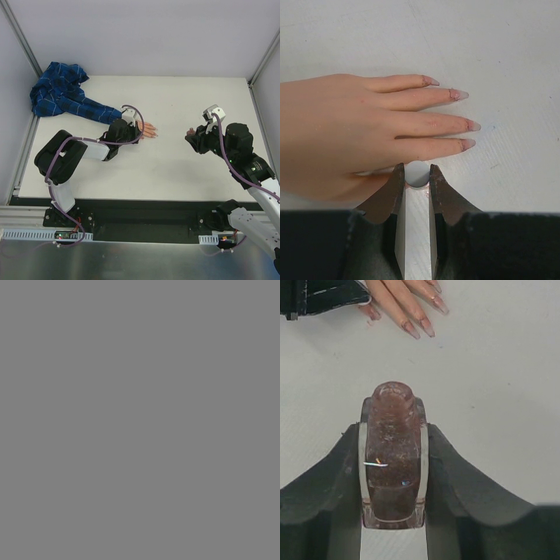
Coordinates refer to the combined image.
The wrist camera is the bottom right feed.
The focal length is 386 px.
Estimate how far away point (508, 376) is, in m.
0.41
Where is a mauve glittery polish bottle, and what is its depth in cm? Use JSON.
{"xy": [395, 453], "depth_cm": 11.2}
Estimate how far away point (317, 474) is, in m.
0.10
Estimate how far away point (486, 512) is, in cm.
7.1
